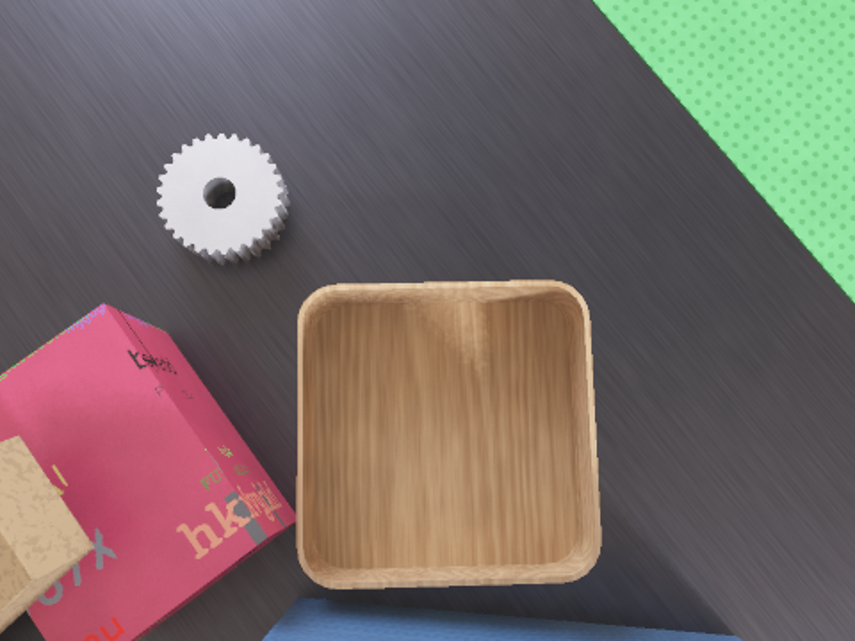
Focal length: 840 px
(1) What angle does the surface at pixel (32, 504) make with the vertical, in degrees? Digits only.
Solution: 33
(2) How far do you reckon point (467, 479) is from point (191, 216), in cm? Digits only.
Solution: 15.7
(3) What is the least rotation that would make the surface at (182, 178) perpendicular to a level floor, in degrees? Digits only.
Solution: 90
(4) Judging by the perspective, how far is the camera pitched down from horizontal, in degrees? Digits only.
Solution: 81
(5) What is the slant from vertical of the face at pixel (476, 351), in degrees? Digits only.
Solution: 90
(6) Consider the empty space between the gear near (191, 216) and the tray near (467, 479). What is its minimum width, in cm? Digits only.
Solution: 3.6
